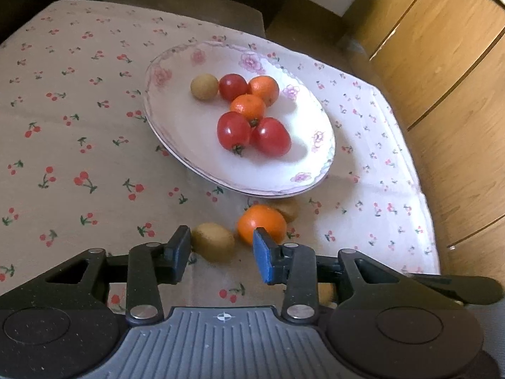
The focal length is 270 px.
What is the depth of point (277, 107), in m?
0.278
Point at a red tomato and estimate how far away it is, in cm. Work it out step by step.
Position in the image: (233, 128)
Endpoints: (217, 124), (250, 139)
Apparent size = √((250 - 217)² + (139 - 124)²) = 36 px
Physical size ≈ 2.9 cm
Distance = focal length × physical size / apparent size = 270 × 2.9 / 36 = 21.8 cm
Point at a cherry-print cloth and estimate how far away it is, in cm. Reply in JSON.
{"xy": [56, 166], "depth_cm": 17.0}
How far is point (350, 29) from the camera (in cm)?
112.2
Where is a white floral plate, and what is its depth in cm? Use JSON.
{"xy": [184, 123], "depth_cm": 22.5}
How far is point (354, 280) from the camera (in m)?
0.071
